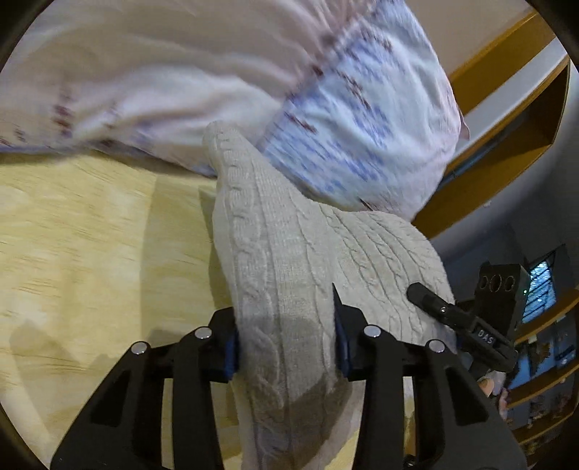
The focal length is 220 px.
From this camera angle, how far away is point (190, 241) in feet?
0.618

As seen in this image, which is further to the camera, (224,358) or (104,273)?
(104,273)

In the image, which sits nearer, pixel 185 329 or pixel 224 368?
pixel 224 368

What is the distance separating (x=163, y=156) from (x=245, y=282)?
18.2cm

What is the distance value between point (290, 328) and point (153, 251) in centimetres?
13.9

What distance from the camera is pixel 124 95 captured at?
4.89 inches

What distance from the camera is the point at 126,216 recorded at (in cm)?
15.4

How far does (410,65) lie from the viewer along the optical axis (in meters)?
0.218

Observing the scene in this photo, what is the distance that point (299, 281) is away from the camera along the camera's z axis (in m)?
0.087

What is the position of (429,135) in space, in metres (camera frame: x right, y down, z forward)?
(0.242, -0.174, 0.298)

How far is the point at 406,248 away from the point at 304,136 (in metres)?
0.174

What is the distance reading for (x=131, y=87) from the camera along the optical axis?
123 millimetres

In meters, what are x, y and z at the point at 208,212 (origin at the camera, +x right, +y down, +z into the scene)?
(-0.082, -0.024, 0.218)

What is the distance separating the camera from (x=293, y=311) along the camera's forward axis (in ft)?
0.272

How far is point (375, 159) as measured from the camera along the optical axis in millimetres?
284

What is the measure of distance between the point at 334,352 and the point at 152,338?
0.419 feet

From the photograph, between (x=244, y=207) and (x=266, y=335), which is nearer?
(x=266, y=335)

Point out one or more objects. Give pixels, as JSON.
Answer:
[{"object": "folded beige cable-knit sweater", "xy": [289, 253]}, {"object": "yellow patterned bed cover", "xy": [90, 253]}]
